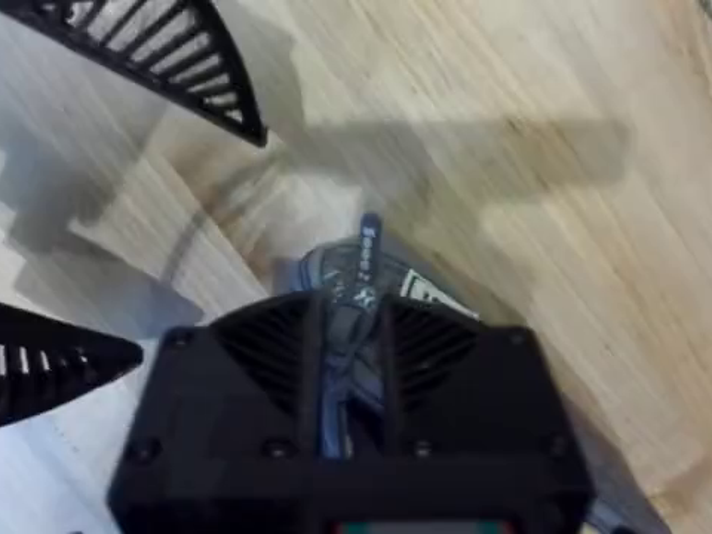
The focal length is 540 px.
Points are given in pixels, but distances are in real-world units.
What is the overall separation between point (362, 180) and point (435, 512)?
0.186 metres

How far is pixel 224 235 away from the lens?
27.2 centimetres

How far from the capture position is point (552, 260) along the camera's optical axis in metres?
0.272

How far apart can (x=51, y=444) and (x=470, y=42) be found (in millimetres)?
302

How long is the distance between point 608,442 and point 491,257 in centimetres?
11.7

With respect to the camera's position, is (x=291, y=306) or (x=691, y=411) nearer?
(x=291, y=306)

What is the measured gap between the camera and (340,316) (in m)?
0.194

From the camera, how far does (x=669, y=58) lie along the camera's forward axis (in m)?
0.255

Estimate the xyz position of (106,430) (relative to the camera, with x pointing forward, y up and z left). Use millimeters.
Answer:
(291, -89, 135)

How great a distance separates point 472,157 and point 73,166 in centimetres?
19.8

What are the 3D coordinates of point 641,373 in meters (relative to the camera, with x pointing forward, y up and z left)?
(0.281, -0.054, -0.145)

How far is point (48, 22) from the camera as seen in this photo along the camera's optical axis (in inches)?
5.44

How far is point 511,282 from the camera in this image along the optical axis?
0.274m

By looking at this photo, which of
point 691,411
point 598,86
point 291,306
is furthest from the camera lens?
point 691,411

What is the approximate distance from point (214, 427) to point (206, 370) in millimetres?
24

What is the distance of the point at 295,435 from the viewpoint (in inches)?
5.20

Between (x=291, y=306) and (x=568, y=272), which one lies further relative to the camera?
(x=568, y=272)

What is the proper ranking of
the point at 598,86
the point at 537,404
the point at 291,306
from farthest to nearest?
1. the point at 598,86
2. the point at 291,306
3. the point at 537,404

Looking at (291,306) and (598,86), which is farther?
(598,86)

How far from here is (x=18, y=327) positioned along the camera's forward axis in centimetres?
18.1

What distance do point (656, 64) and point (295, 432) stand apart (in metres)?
0.240

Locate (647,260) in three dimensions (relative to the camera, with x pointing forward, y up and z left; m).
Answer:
(0.271, 0.003, -0.144)

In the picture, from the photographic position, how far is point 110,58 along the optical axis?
0.151m
